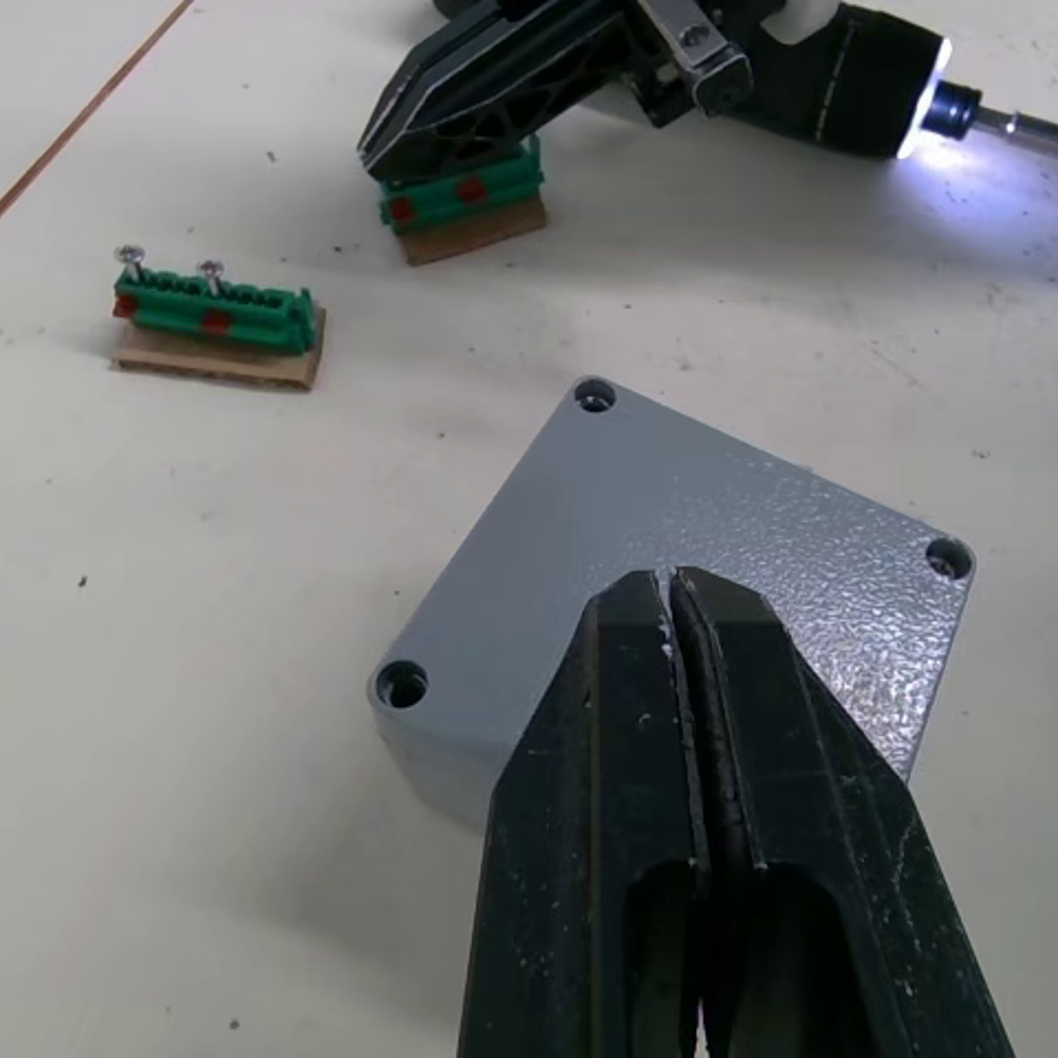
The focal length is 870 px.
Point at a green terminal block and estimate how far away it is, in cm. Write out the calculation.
Location: (413, 208)
Endpoints: (381, 216), (538, 165)
Size in pixels = sqrt((538 - 381)^2 + (216 - 165)^2) = 165 px
Actual size: about 4.7 cm
Distance from the camera = focal length * actual size / size in pixels = 870 * 4.7 / 165 = 24.8 cm
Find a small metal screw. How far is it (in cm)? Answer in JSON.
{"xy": [128, 254], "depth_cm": 21.4}
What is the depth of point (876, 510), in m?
0.15
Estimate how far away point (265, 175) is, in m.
0.27
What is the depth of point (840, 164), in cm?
28.5
